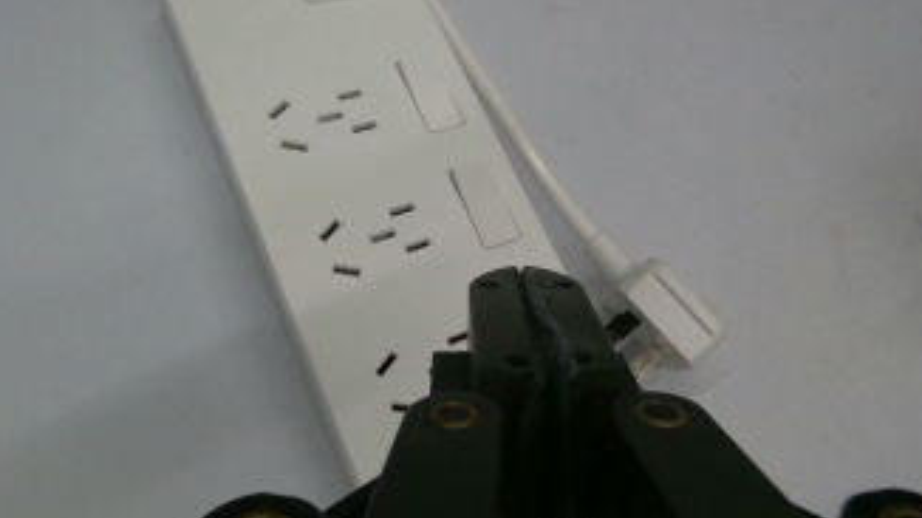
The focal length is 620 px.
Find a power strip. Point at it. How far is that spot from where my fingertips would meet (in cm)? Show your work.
Where the fingertips would meet: pixel (533, 325), depth ≈ 11.2 cm
Power strip: pixel (380, 191), depth ≈ 19.1 cm
Ahead = object depth - fingertip depth = 19.1 - 11.2 = 7.9 cm
Right of the fingertips ≈ -4.0 cm
Down from the fingertips ≈ -4.0 cm
Total distance = √(ahead² + right² + down²) = √(7.9² + (-4.0)² + (-4.0)²) = 9.7 cm
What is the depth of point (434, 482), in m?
0.07
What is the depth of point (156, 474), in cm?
17.4
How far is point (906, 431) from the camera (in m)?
0.24
